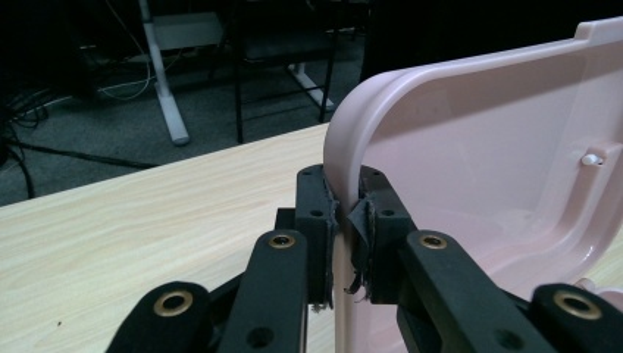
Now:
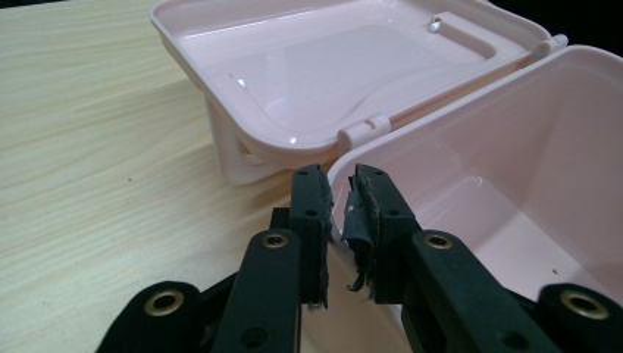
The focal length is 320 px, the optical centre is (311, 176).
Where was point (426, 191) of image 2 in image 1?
out of view
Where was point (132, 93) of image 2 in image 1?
[206, 269]
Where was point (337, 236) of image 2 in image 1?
on the gripper
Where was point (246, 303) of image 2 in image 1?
on the gripper
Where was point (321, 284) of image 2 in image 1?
on the gripper
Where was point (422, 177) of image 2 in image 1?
out of view
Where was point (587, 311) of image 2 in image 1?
on the gripper
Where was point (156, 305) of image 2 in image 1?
on the gripper
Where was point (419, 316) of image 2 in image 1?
on the gripper
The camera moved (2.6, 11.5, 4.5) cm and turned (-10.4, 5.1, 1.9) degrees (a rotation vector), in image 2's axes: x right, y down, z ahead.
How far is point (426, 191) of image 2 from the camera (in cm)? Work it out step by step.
In image 1: out of view, so can't triangulate
Depth ≈ 22.7 cm
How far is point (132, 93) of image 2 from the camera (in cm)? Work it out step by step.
In image 1: (206, 269)
Lens distortion: small
Corrected for the turn = (206, 269) rotated by (10.4, -5.1, -1.9) degrees = (180, 214)
Shift in y = 214 − 93 = 121 px
Pixels from centre = 214 − 176 = 38 px
Depth = (focal length × move down − pixels from centre × move ahead) ÷ shift = (320 × 11.5 − 38 × 4.5) ÷ 121 = (3680 − 171) ÷ 121 = 3509 ÷ 121 = 29.0 cm
